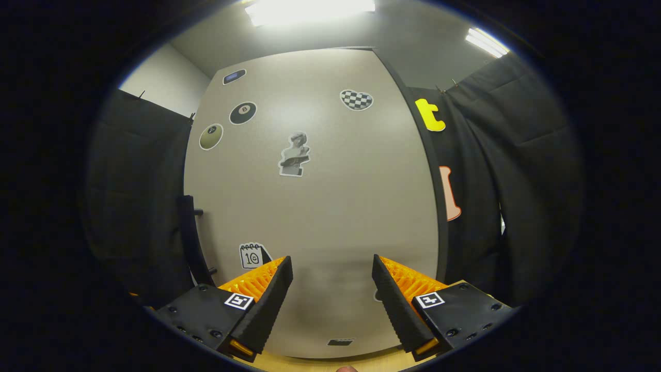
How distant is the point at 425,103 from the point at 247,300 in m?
1.22

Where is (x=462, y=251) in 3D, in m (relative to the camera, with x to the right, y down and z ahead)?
(0.714, 0.382, 0.635)

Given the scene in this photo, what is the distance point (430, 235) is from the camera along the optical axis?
18.7cm

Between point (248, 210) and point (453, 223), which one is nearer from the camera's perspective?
point (248, 210)

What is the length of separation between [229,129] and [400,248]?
29.4 centimetres

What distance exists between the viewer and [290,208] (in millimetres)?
183

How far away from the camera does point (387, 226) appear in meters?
0.19

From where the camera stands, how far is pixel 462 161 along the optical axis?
71.4 cm

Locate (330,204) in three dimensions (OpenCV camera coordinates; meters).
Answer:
(-0.001, 0.018, 0.187)

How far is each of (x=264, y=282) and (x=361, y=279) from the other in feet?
0.41

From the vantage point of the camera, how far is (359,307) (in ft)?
0.56

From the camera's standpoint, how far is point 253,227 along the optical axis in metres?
0.17

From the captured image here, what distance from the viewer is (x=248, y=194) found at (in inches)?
7.15

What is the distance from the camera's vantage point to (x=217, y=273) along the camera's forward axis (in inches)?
6.31

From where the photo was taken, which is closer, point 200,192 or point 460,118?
point 200,192

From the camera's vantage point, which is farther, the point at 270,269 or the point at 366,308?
the point at 366,308

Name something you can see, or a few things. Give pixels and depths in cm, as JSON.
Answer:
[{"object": "cabinet door", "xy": [320, 206], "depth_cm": 18.5}]

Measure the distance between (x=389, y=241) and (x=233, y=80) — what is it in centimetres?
39.5
